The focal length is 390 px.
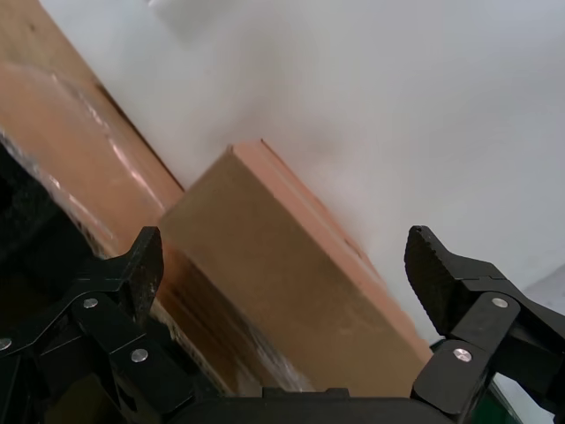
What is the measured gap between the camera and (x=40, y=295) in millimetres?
461

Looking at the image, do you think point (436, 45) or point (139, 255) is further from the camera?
point (436, 45)

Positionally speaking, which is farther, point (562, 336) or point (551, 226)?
point (551, 226)

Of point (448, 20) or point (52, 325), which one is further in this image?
point (448, 20)

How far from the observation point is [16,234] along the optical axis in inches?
13.27

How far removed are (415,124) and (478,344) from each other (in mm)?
307

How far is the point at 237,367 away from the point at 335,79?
24.9 cm

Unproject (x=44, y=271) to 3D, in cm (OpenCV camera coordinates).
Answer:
(-28.7, 7.2, 44.0)

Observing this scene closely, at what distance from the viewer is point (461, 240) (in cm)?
41.3

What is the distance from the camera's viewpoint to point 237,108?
13.12 inches

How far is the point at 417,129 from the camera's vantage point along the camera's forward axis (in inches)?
14.50

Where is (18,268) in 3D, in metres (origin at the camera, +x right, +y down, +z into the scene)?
(-0.302, 0.065, 0.415)

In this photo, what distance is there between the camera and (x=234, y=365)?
0.248 metres

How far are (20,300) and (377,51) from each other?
1.575 feet

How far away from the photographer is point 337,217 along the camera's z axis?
0.384m

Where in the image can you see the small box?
(293, 282)

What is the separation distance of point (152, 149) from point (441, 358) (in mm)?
306

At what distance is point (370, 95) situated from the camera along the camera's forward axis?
0.353 metres
